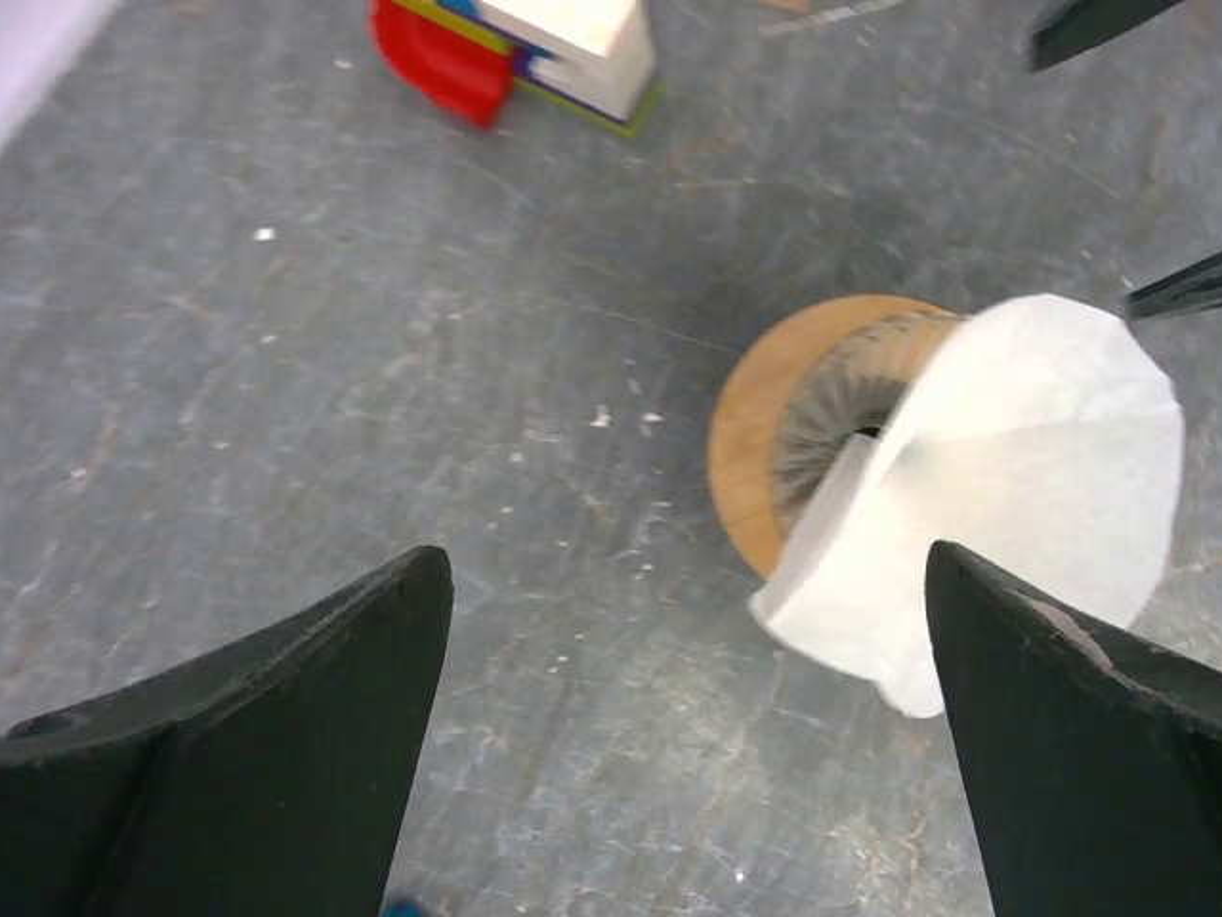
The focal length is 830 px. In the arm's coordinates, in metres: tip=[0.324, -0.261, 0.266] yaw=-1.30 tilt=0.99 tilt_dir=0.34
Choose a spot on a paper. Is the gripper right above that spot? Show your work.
Paper: pixel (1022, 467)
Where the gripper would land: (731, 556)
Error right in the image: about 0.079 m
Error up in the image: about 0.023 m
Image right, in the arm's axes = (cos(yaw), sin(yaw)) = (cos(-1.30), sin(-1.30)) = (0.267, -0.964)
Image up, in the arm's axes = (-sin(yaw), cos(yaw)) = (0.964, 0.267)
Move = error right * image right + error up * image up = 0.079 * (0.267, -0.964) + 0.023 * (0.964, 0.267) = (0.043, -0.070) m
New position = tip + move = (0.324, -0.261) + (0.043, -0.070) = (0.367, -0.331) m
Length of the move = sqrt(0.043^2 + (-0.070)^2) = 0.082 m
Lined up (within 0.02 m)? 0.082 >= 0.02, so no
